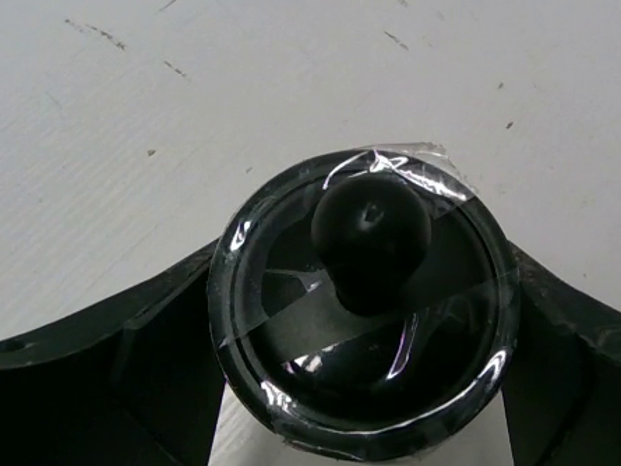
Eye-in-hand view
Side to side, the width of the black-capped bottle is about 5.9 cm.
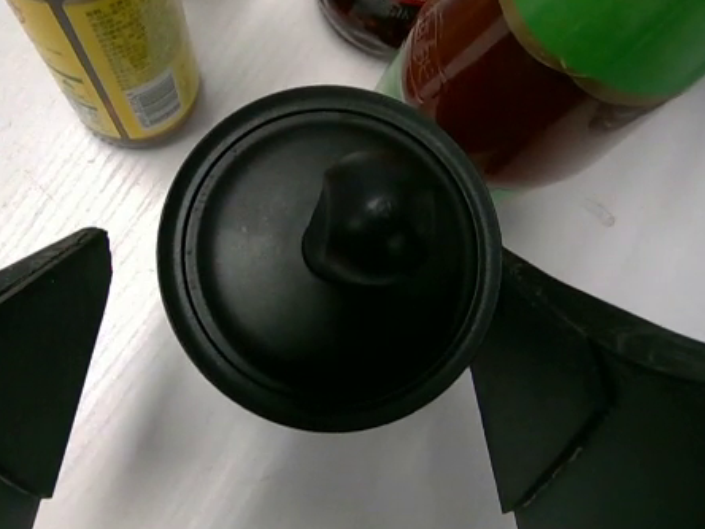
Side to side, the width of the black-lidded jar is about 5.8 cm.
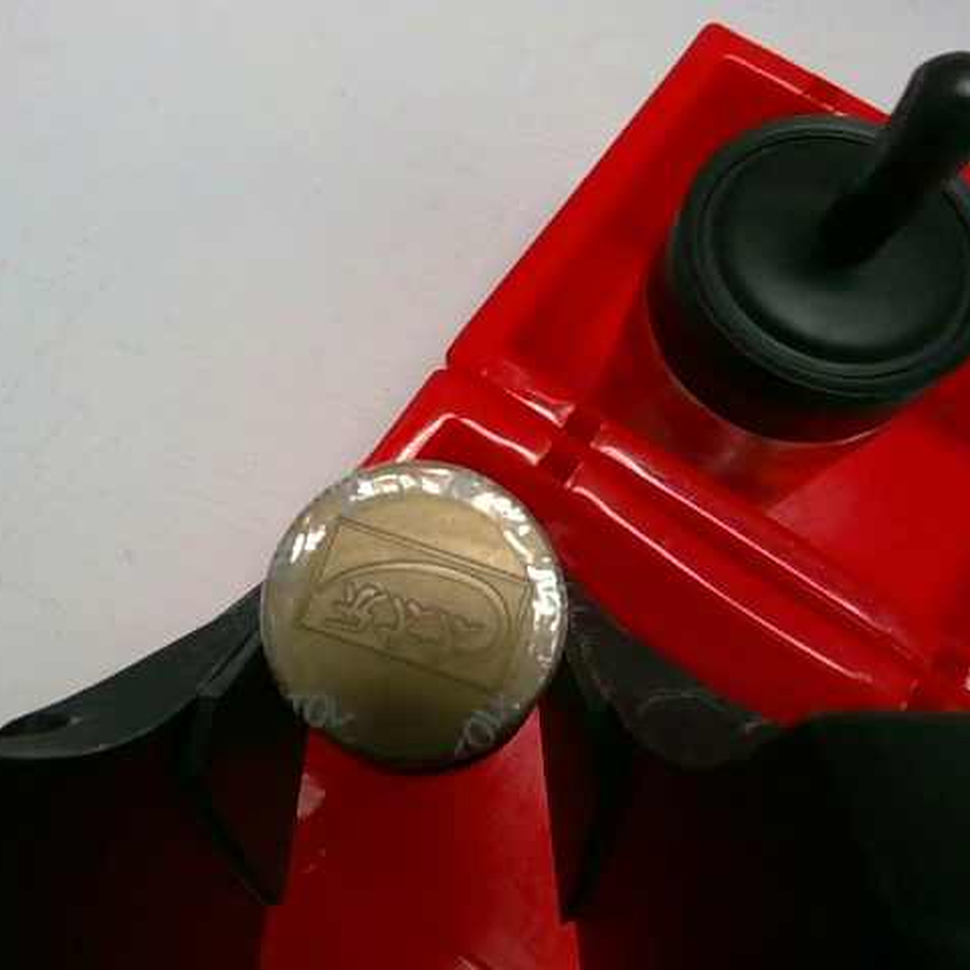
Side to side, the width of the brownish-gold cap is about 3.6 cm.
